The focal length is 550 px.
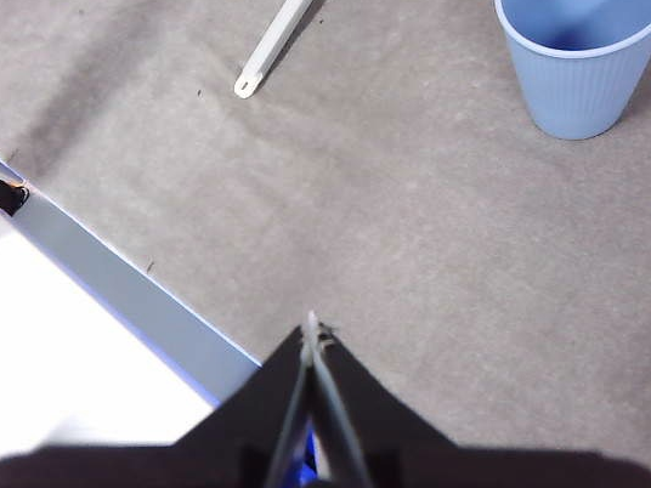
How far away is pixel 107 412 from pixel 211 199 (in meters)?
0.18

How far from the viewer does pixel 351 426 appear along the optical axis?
8.5cm

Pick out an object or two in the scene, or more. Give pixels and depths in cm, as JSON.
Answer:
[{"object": "cup", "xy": [586, 34], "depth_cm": 32.5}, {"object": "brush handle", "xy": [287, 17], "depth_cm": 45.8}]

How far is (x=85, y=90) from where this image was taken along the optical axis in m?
0.52

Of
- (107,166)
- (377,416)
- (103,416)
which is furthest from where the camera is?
(107,166)

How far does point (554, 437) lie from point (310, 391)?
23.8 centimetres

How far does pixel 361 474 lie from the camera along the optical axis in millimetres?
77

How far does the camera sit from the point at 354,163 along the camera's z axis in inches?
15.65

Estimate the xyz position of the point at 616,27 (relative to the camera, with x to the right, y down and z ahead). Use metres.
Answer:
(0.163, -0.122, 0.310)

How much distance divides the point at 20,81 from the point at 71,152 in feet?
0.42

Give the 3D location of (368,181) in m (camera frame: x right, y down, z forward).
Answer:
(0.031, -0.045, 0.389)

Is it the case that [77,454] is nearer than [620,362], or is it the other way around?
[77,454]

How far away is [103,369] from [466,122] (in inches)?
12.78

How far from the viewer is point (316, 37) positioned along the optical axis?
44.5cm

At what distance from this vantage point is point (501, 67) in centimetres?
38.1

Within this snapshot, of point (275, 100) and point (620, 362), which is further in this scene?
point (275, 100)

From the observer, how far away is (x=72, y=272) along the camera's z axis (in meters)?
0.47

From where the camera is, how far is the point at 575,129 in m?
0.33
